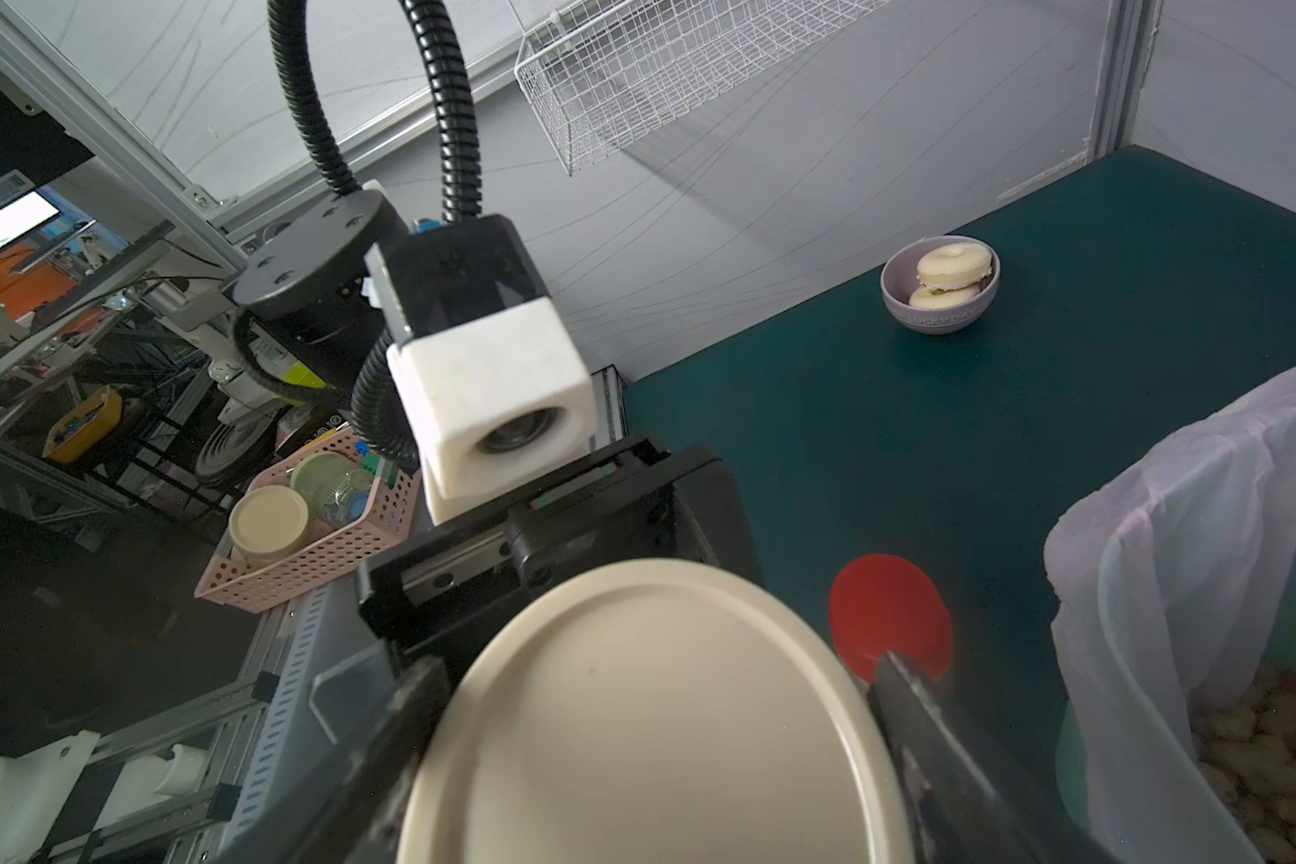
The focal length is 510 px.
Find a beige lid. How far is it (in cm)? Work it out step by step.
Location: (657, 723)
Opposite edges: (446, 711), (867, 711)
Apparent size = 867 − 446 = 421 px
Physical size ≈ 7.0 cm
Depth = focal length × physical size ÷ apparent size = 510 × 7.0 ÷ 421 = 8.5 cm
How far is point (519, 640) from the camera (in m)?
0.091
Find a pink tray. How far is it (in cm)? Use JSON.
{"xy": [339, 550], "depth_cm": 69.1}
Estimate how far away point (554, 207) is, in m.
0.653
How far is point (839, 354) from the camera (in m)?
0.635
